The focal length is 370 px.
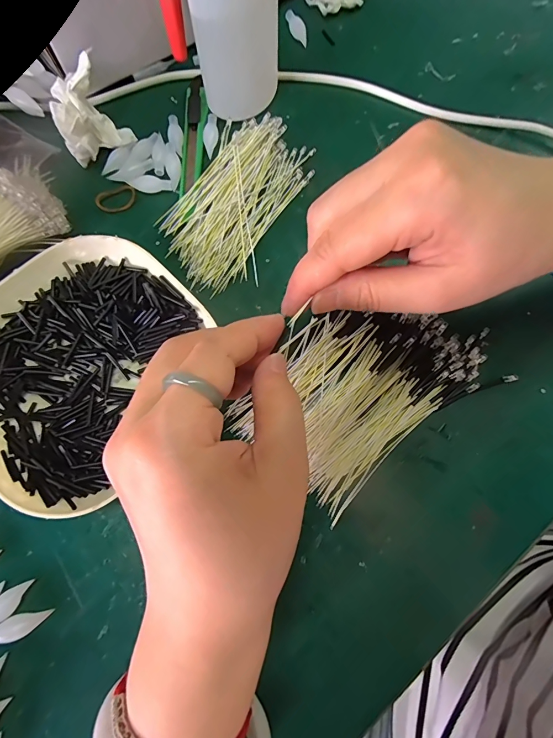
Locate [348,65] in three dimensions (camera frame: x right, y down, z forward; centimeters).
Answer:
(5.6, -23.6, 28.8)

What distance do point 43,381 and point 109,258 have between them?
8.4 centimetres

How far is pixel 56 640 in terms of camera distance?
0.187m

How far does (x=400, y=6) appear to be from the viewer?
30.3 centimetres

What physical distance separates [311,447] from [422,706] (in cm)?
23.7

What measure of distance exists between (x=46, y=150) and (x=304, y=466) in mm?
281

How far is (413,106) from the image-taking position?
274 millimetres

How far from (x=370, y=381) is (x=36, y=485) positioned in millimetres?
188

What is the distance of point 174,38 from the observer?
0.231 m

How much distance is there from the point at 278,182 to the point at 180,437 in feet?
0.691

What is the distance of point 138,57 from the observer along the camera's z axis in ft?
0.895

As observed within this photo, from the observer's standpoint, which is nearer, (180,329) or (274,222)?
(180,329)

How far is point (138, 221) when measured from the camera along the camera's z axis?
0.818ft

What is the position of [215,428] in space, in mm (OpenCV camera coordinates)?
(-19, 19, 118)

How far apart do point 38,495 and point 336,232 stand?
0.638 ft

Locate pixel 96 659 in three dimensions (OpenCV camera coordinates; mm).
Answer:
(-90, 145, 186)

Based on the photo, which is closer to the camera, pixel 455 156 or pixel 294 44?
pixel 455 156

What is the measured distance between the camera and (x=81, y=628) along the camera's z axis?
0.189 meters

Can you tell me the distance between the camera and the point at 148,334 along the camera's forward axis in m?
0.219

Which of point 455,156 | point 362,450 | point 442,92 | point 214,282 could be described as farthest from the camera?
point 442,92

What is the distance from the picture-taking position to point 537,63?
28.5 cm

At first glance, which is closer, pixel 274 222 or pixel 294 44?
pixel 274 222

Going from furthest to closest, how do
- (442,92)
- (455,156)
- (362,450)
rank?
(442,92)
(362,450)
(455,156)
